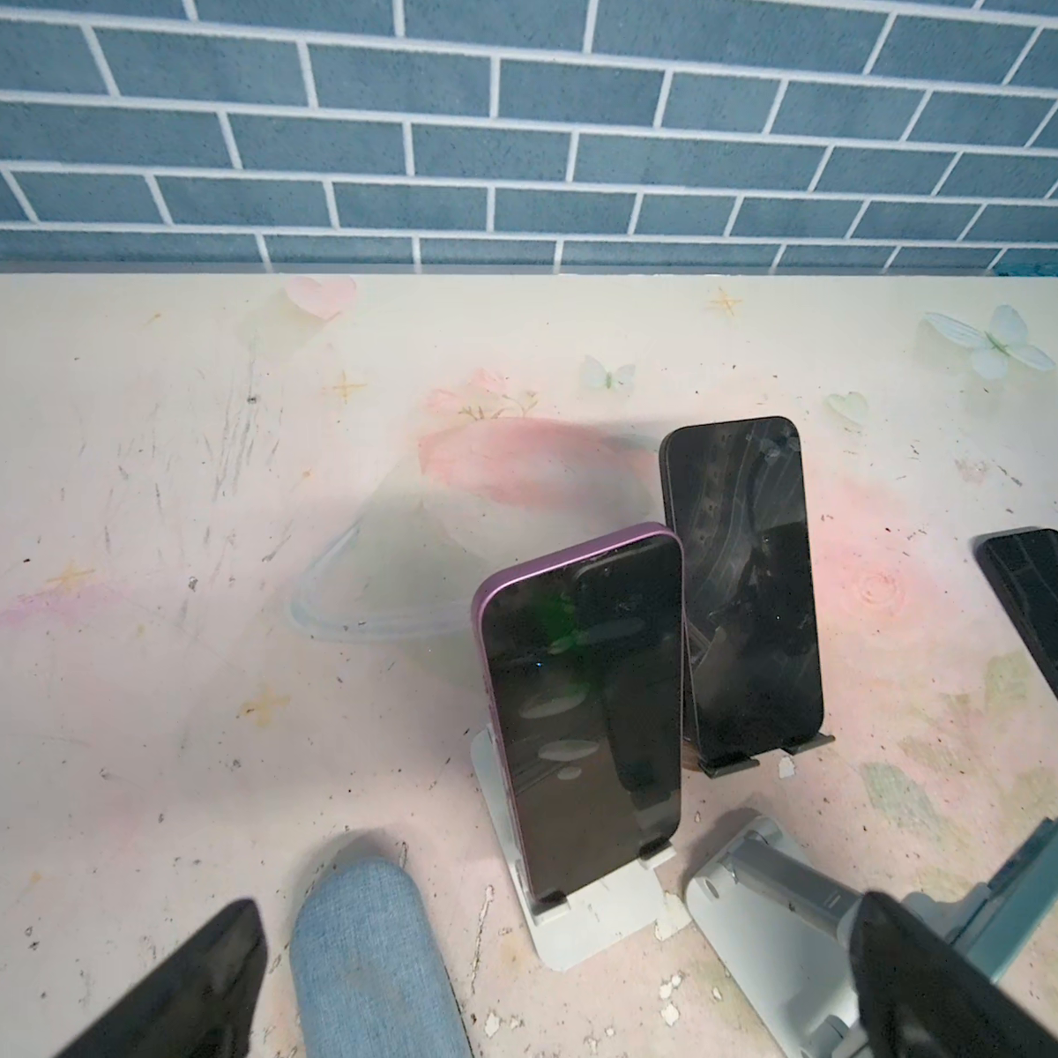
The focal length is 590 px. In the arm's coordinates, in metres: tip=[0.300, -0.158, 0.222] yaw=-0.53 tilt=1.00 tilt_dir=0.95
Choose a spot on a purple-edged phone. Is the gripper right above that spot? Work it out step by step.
Purple-edged phone: at (578, 614)
Spot straight below the gripper: (480, 944)
Error right in the image ~ 0.018 m
Error up in the image ~ 0.081 m
Image right, in the arm's axes = (cos(yaw), sin(yaw)) = (cos(-0.53), sin(-0.53)) = (0.863, -0.506)
Image up, in the arm's axes = (-sin(yaw), cos(yaw)) = (0.506, 0.863)
Move = error right * image right + error up * image up = 0.018 * (0.863, -0.506) + 0.081 * (0.506, 0.863) = (0.057, 0.061) m
Goal = tip + move = (0.300, -0.158) + (0.057, 0.061) = (0.357, -0.097) m
Length of the move = sqrt(0.057**2 + 0.061**2) = 0.083 m
Lined up (within 0.02 m)? 0.083 >= 0.02, so no
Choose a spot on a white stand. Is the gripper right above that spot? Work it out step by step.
White stand: at (607, 909)
Spot straight below the gripper: (480, 944)
Error right in the image ~ 0.060 m
Error up in the image ~ 0.013 m
Image right, in the arm's axes = (cos(yaw), sin(yaw)) = (cos(-0.53), sin(-0.53)) = (0.863, -0.506)
Image up, in the arm's axes = (-sin(yaw), cos(yaw)) = (0.506, 0.863)
Move = error right * image right + error up * image up = 0.060 * (0.863, -0.506) + 0.013 * (0.506, 0.863) = (0.058, -0.019) m
Goal = tip + move = (0.300, -0.158) + (0.058, -0.019) = (0.358, -0.177) m
Length of the move = sqrt(0.058**2 + (-0.019)**2) = 0.061 m
Lined up (within 0.02 m)? 0.061 >= 0.02, so no
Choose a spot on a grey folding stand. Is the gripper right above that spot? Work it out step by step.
Grey folding stand: at (796, 989)
Spot straight below the gripper: (480, 944)
Error right in the image ~ 0.151 m
Error up in the image ~ -0.019 m
Image right, in the arm's axes = (cos(yaw), sin(yaw)) = (cos(-0.53), sin(-0.53)) = (0.863, -0.506)
Image up, in the arm's axes = (-sin(yaw), cos(yaw)) = (0.506, 0.863)
Move = error right * image right + error up * image up = 0.151 * (0.863, -0.506) + (-0.019) * (0.506, 0.863) = (0.121, -0.093) m
Goal = tip + move = (0.300, -0.158) + (0.121, -0.093) = (0.421, -0.251) m
Length of the move = sqrt(0.121**2 + (-0.093)**2) = 0.153 m
Lined up (within 0.02 m)? 0.153 >= 0.02, so no
